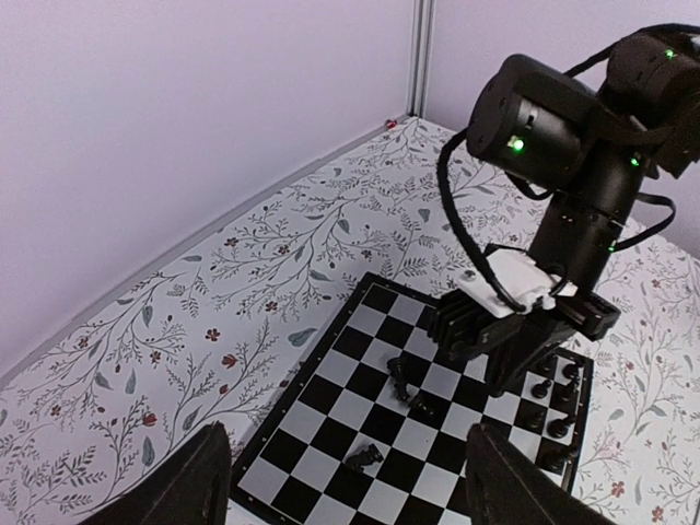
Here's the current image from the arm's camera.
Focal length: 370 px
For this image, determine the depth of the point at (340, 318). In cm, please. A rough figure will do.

It's about 38 centimetres away.

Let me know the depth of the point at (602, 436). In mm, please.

293 millimetres or so.

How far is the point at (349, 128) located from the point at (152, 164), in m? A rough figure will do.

Roughly 0.38 metres.

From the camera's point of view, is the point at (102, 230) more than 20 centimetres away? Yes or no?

Yes

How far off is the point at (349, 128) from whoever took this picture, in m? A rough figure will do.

I'd estimate 0.68 metres.

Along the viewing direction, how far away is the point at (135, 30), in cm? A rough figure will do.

The point at (135, 30) sits about 31 centimetres away.

